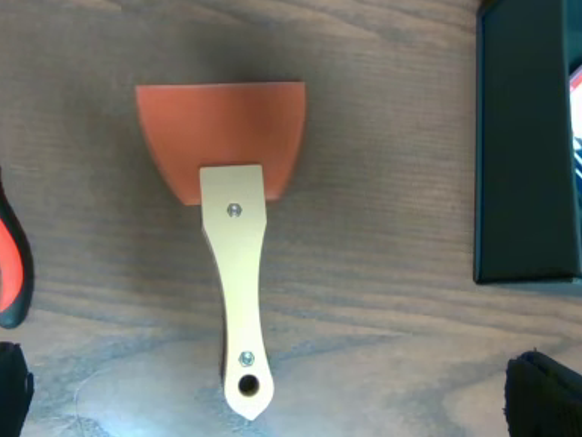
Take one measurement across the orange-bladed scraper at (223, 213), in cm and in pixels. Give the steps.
Actual size ~ 17.0 cm
Endpoints: (221, 85), (228, 402)
Size in the image = sqrt((228 - 221)**2 + (402 - 85)**2) = 317 px
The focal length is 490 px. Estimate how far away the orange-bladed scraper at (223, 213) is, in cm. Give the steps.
Distance from the camera = focal length * actual size / size in the image = 490 * 17.0 / 317 = 26.3 cm
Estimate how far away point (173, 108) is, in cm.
27.4
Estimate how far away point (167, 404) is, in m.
0.251
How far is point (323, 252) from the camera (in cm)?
27.8
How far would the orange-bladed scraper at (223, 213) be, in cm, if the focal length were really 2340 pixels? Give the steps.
Distance from the camera = focal length * actual size / size in the image = 2340 * 17.0 / 317 = 125.5 cm
